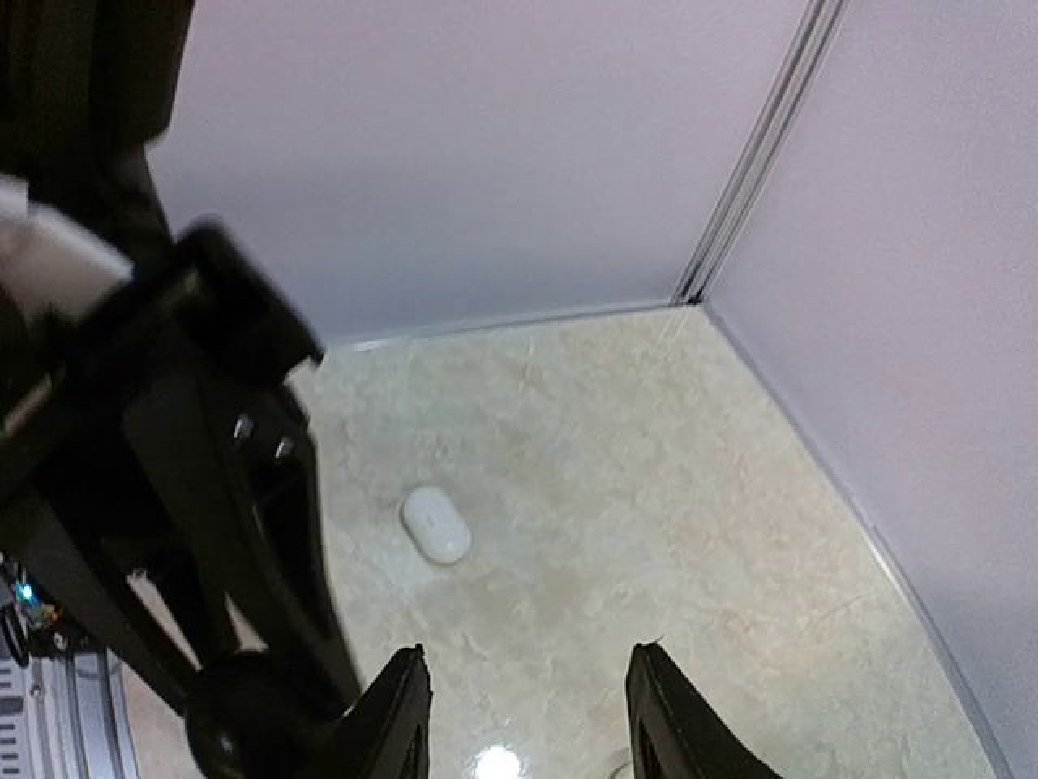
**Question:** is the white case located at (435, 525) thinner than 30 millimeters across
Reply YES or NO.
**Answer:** NO

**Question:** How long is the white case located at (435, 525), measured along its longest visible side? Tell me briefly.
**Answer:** I'd guess 65 millimeters.

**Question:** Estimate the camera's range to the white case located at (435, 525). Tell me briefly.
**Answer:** The camera is 411 millimeters from the white case located at (435, 525).

